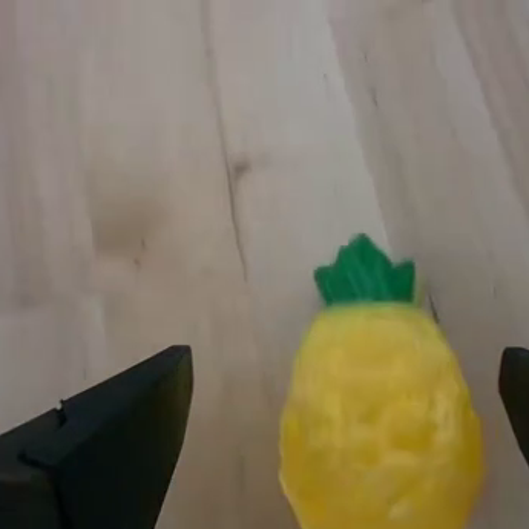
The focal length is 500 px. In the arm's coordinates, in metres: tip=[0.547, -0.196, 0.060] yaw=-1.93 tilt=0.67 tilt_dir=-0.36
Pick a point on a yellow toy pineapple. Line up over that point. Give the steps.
Yellow toy pineapple: pixel (379, 402)
Where the gripper would land: (349, 367)
Gap right in the picture ≈ 0.005 m
Gap up in the picture ≈ -0.008 m
Picture right, in the arm's axes = (cos(yaw), sin(yaw)) = (cos(-1.93), sin(-1.93)) = (-0.352, -0.936)
Picture up, in the arm's axes = (-sin(yaw), cos(yaw)) = (0.936, -0.352)
Move = gap right * picture right + gap up * picture up = 0.005 * (-0.352, -0.936) + (-0.008) * (0.936, -0.352) = (-0.009, -0.002) m
Goal = tip + move = (0.547, -0.196) + (-0.009, -0.002) = (0.538, -0.198) m
Distance to move = sqrt((-0.009)^2 + (-0.002)^2) = 0.009 m
Lined up to begin with (within 0.02 m)? 0.009 < 0.02, so yes
